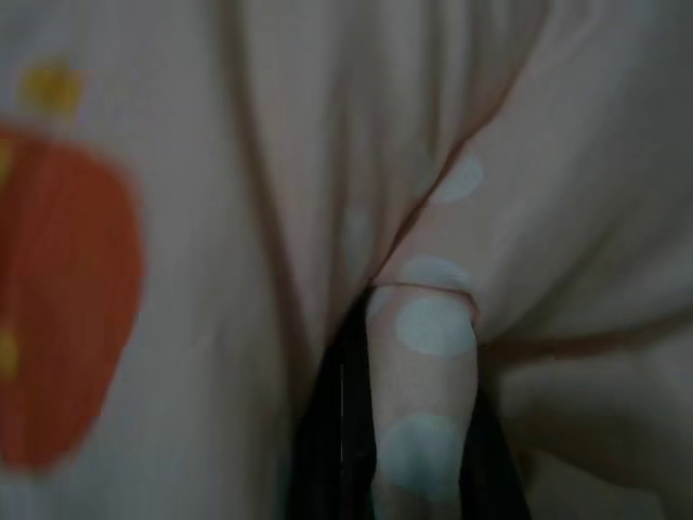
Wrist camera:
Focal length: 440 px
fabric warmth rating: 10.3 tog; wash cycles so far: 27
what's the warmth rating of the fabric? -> the fabric's warmth rating is 10.3 tog.
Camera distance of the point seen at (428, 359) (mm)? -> ~65 mm
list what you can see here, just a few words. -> patterned fabric, dark gripper fingers
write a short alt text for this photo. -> a dim close-up of pale, wrinkled fabric with printed shapes, bunched up between dark gripper fingers.
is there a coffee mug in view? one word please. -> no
